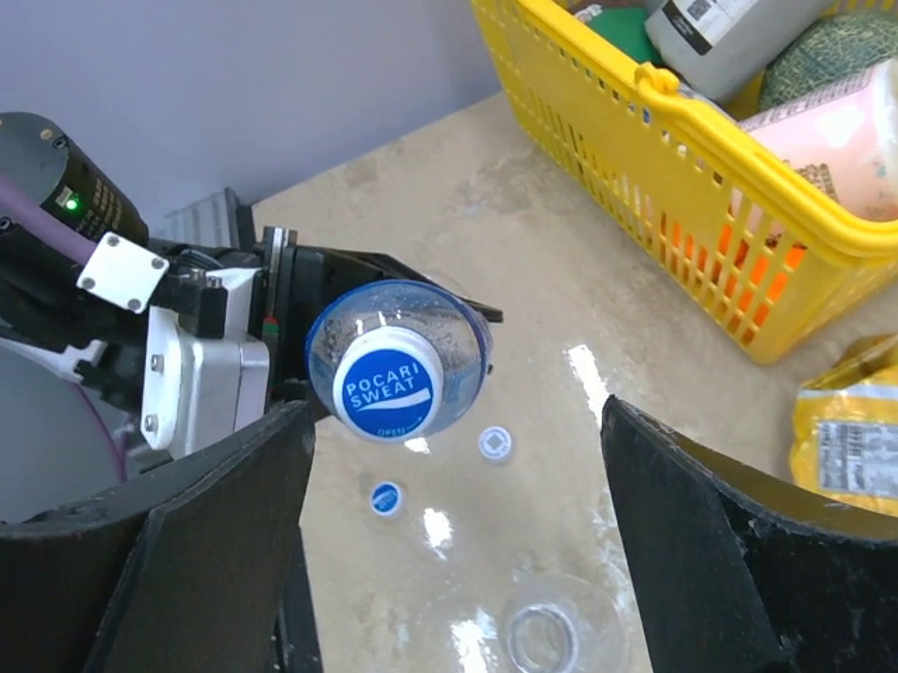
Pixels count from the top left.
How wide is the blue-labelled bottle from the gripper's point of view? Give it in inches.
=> 2.4
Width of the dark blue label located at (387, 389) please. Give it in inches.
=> 0.9
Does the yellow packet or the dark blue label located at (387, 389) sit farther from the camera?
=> yellow packet
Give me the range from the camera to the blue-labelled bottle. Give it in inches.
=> 5.8
